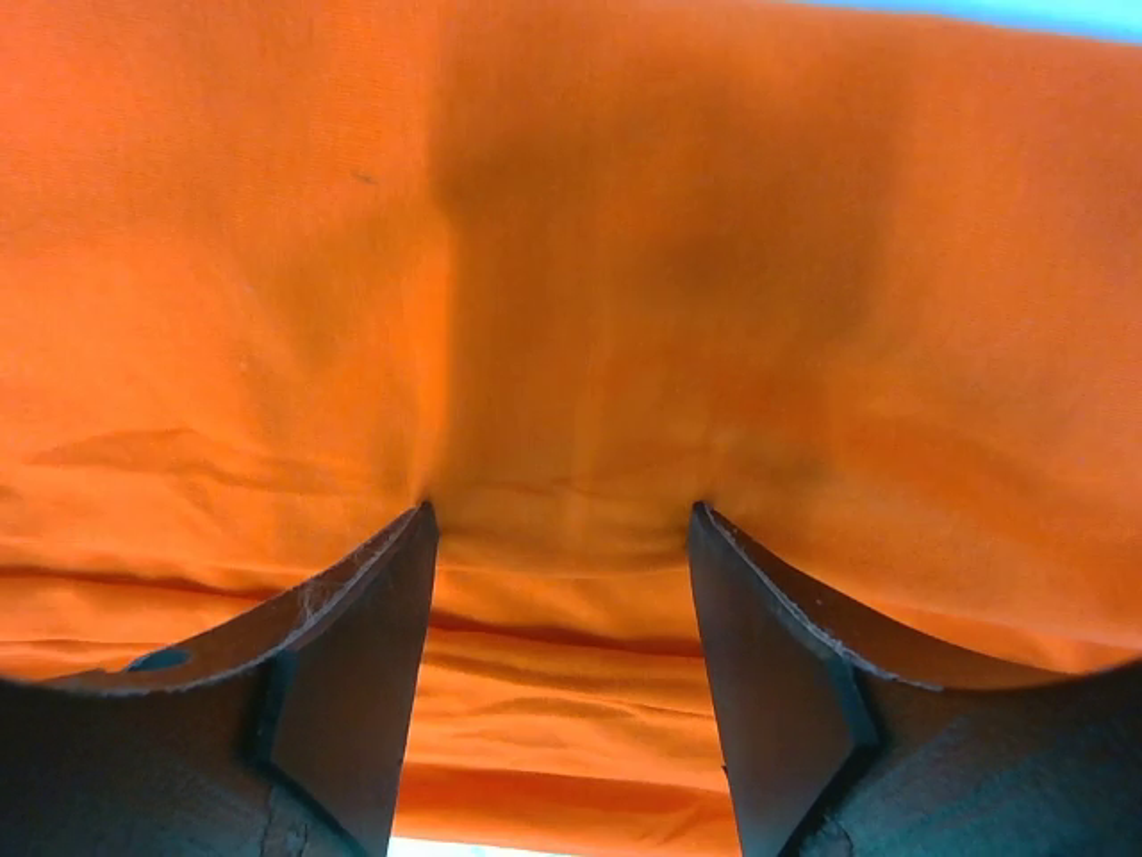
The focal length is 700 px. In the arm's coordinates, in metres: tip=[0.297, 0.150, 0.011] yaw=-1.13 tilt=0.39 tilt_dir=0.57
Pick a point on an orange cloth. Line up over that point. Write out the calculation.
Orange cloth: at (561, 268)
Where the gripper would land: (558, 527)
Error right in the picture ≈ 0.001 m
Error up in the picture ≈ 0.057 m
Picture right, in the arm's axes = (cos(yaw), sin(yaw)) = (cos(-1.13), sin(-1.13)) = (0.427, -0.904)
Picture up, in the arm's axes = (-sin(yaw), cos(yaw)) = (0.904, 0.427)
Move = error right · picture right + error up · picture up = 0.001 · (0.427, -0.904) + 0.057 · (0.904, 0.427) = (0.052, 0.023) m
Goal = tip + move = (0.297, 0.150) + (0.052, 0.023) = (0.349, 0.173) m
Distance to move = √(0.052² + 0.023²) = 0.057 m
Already lined up (within 0.02 m)? 0.057 ≥ 0.02, so no
